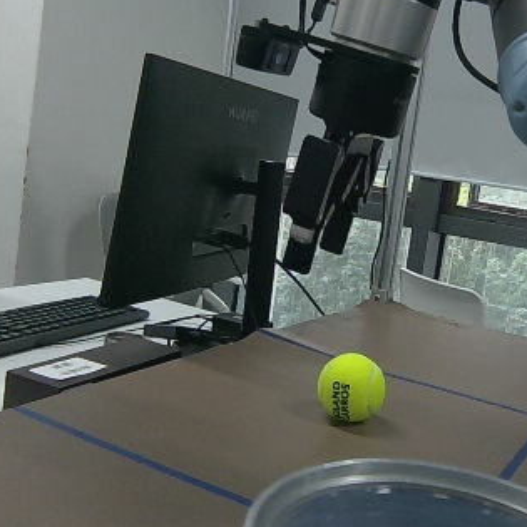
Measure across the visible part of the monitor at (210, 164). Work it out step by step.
Physical size ≈ 31.2 cm
Edges: (186, 290), (227, 78)
Size in pixels = √((227 - 186)² + (290 - 78)²) = 216 px
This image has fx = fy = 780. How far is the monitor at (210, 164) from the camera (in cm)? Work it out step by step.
Depth = focal length × physical size / size in pixels = 780 × 31.2 / 216 = 112.7 cm
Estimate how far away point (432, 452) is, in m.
0.73
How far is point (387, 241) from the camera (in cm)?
136.5
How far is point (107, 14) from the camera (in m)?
2.34
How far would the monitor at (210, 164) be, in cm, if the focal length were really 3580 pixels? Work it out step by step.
Depth = focal length × physical size / size in pixels = 3580 × 31.2 / 216 = 517.1 cm
